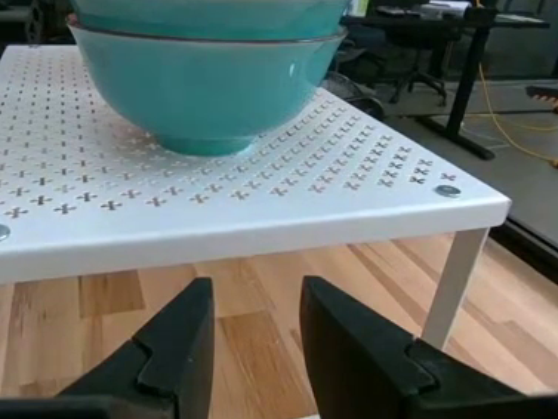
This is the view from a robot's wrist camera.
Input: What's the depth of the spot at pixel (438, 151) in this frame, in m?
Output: 3.076 m
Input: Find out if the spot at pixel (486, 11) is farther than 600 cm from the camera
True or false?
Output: false
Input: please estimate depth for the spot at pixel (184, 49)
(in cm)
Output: 15.9 cm
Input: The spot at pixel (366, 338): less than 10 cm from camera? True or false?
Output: true
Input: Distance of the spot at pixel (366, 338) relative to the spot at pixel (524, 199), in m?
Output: 2.866 m
